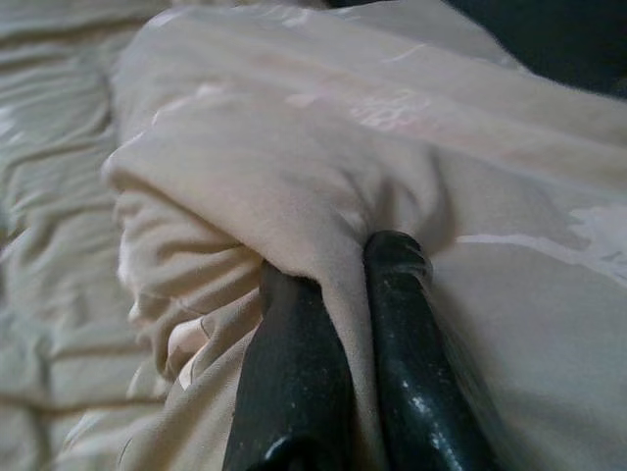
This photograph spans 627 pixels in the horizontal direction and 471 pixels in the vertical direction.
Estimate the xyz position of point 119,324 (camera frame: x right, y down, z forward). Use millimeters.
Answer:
(-157, 70, 307)

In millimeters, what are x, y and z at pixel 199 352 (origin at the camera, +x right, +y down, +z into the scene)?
(-31, 30, 101)

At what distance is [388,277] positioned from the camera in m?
0.07

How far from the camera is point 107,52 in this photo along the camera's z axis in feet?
1.51

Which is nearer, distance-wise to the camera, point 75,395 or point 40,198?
point 75,395

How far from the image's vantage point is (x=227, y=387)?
0.277ft

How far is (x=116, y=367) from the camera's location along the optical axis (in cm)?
28.9

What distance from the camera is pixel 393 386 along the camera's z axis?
55 mm

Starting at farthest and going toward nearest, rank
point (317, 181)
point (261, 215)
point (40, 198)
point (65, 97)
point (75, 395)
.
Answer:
point (65, 97), point (40, 198), point (75, 395), point (317, 181), point (261, 215)

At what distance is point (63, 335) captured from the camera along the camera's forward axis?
29.9cm

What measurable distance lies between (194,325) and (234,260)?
0.084 ft

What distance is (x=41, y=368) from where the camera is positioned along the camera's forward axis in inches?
11.17

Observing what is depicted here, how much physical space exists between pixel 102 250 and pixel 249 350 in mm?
328

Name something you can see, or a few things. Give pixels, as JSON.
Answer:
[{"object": "cloth", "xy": [323, 197]}]

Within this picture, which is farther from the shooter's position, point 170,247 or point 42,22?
point 42,22

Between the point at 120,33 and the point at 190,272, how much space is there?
19.67 inches

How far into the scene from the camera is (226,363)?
0.08 metres

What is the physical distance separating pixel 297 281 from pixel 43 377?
30.4 cm
